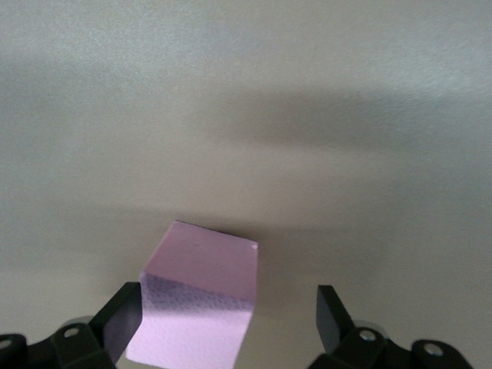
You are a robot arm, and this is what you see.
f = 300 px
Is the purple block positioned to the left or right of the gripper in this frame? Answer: Left
